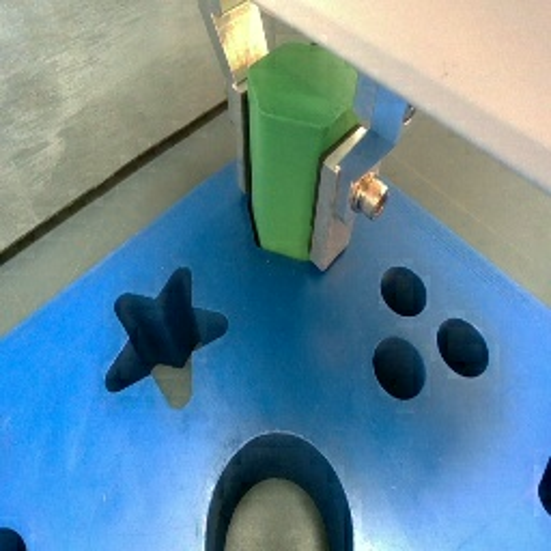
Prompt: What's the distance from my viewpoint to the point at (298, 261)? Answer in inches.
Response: 5.8

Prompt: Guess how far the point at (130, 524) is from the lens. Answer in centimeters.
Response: 10.1

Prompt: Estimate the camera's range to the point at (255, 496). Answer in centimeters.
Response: 13.6

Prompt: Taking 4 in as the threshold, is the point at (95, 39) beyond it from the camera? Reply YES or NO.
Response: YES

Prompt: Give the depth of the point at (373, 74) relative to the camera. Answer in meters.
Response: 0.073

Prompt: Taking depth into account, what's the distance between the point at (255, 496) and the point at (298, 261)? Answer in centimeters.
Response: 7.5

